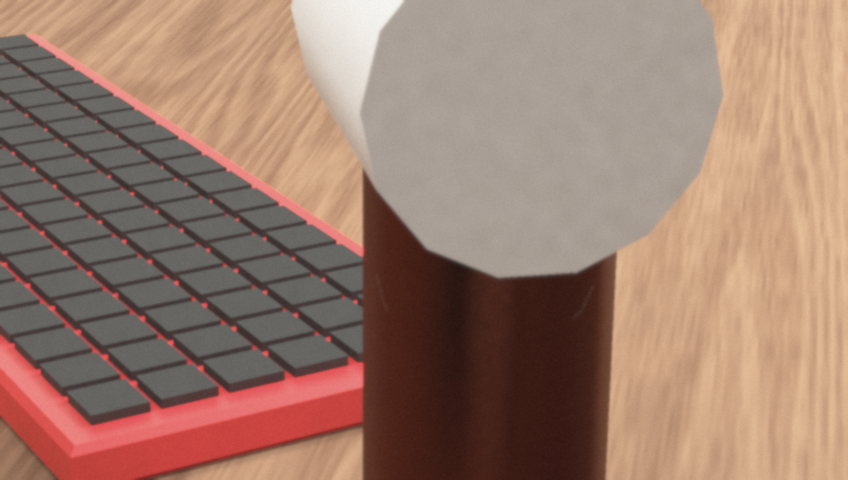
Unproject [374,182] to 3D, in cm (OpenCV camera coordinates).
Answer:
(-0.8, -0.9, 32.5)

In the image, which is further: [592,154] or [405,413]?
[405,413]

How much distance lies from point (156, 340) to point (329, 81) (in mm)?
222

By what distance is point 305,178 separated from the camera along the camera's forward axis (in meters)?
0.730

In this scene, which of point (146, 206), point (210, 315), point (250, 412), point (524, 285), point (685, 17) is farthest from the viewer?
point (146, 206)

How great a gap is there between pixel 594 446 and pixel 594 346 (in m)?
0.021

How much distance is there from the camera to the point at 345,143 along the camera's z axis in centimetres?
76.6

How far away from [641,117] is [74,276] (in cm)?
30.2

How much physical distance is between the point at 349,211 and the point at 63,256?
120 millimetres

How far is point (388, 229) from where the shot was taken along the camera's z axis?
0.351m

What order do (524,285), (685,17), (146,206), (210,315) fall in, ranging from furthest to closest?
(146,206), (210,315), (524,285), (685,17)

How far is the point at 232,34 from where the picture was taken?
2.964 ft

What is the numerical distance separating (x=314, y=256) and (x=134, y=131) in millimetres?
135

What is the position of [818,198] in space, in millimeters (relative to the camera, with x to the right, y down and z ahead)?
(137, -14, 717)

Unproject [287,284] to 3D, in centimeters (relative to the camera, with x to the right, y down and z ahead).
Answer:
(-3.9, 1.3, 59.4)

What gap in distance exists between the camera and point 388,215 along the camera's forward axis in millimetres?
350

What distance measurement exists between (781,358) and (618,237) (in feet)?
0.874

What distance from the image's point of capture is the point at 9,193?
662mm

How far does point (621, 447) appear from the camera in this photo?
538mm

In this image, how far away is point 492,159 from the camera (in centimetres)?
32.7

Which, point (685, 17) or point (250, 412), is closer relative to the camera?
point (685, 17)

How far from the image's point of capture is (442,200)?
328 mm
